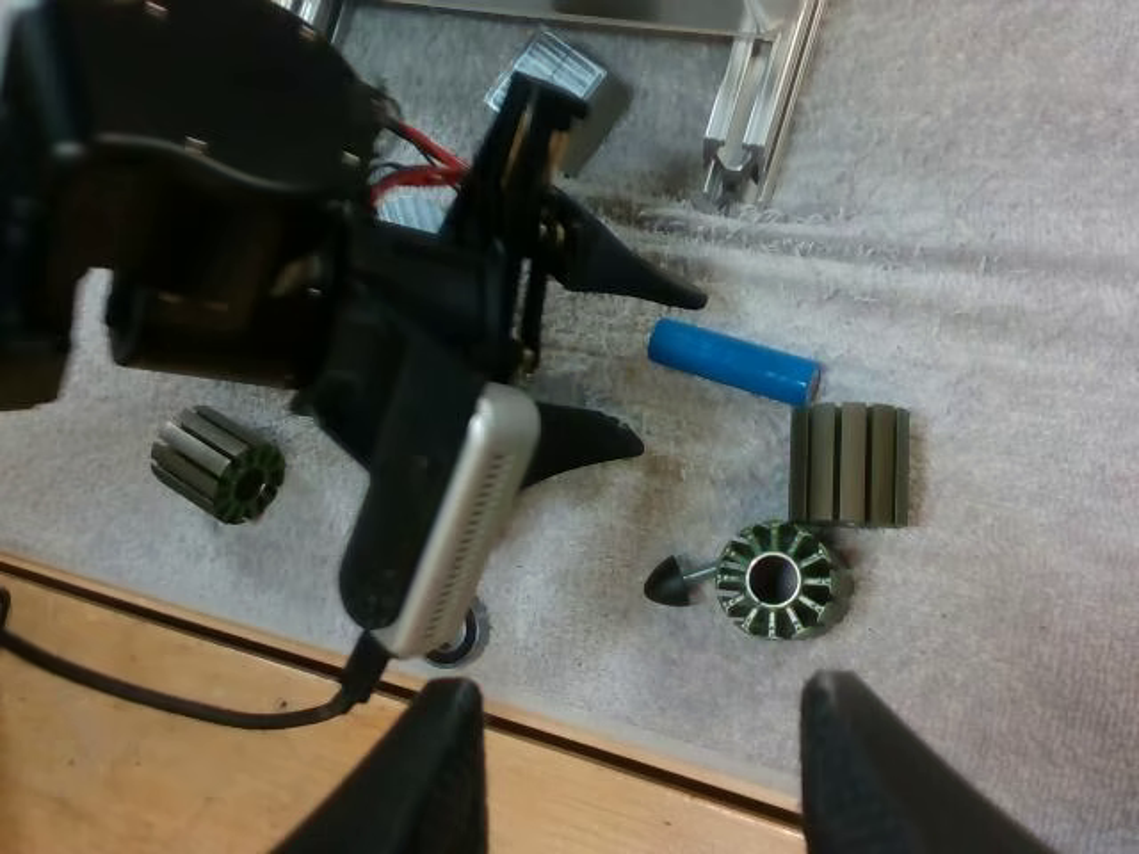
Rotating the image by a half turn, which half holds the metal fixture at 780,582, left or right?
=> left
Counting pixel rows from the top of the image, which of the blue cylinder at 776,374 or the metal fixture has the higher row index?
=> the metal fixture
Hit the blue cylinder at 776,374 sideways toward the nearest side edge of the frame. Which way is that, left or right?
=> right
